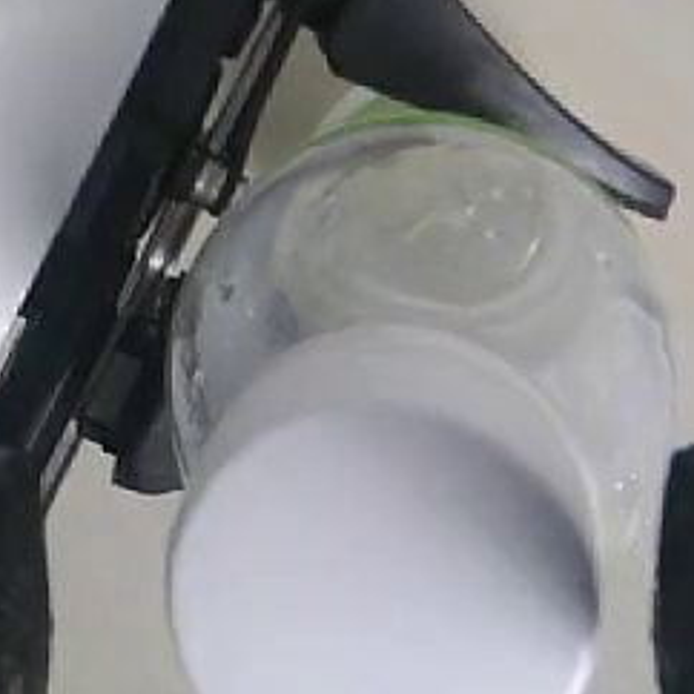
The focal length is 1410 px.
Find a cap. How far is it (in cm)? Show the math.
Pixel: (379, 606)
Opposite edges: (173, 564), (595, 564)
Size in pixels = 595 - 173 = 422 px
Actual size ≈ 3.8 cm
Distance = focal length × actual size / size in pixels = 1410 × 3.8 / 422 = 12.7 cm
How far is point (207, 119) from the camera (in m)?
0.22
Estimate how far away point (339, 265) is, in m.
0.17
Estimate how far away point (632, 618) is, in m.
0.34
